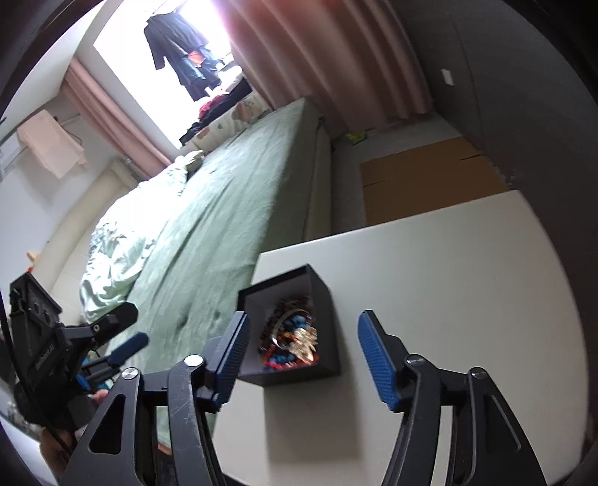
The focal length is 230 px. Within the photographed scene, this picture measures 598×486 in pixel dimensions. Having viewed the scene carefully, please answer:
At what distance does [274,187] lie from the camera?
57.9 cm

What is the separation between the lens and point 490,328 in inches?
6.17

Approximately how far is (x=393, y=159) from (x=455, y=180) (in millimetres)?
400

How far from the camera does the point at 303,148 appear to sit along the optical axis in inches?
33.12

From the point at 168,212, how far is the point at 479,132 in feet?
5.335

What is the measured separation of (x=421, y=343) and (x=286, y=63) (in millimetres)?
1560

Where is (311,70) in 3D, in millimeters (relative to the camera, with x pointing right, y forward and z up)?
(60, 1085, 1151)

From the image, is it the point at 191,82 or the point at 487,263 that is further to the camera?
the point at 191,82

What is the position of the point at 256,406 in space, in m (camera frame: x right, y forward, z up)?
(-0.054, 0.230, -0.178)

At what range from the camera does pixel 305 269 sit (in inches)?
10.07

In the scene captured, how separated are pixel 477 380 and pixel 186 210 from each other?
41.13 inches

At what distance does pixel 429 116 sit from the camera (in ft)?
3.876

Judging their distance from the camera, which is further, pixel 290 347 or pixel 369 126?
pixel 369 126

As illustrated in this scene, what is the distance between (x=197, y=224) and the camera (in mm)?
697

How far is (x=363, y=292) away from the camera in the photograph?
262 millimetres

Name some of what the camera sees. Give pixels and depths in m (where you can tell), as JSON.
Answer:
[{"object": "box", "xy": [321, 299], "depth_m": 0.245}, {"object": "bangle", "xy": [277, 328]}]

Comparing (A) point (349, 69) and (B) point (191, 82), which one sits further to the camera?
(B) point (191, 82)

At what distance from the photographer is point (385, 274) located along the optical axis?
0.852 ft
